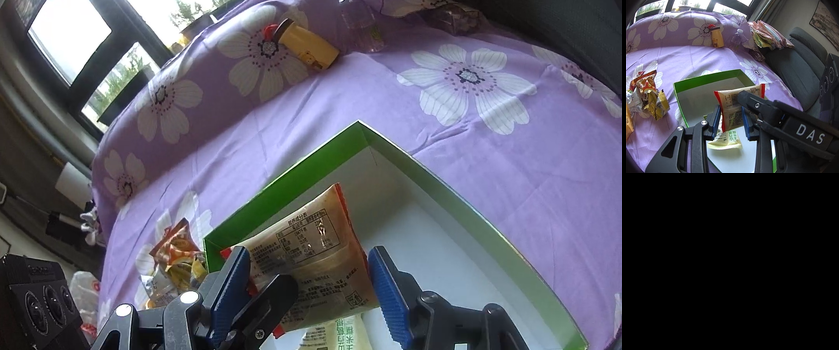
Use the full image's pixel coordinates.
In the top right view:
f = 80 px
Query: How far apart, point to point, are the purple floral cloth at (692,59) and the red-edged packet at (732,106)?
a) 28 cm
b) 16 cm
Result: a
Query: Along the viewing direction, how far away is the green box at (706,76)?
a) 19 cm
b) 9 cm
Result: a
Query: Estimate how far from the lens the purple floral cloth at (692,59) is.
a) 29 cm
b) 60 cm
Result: a
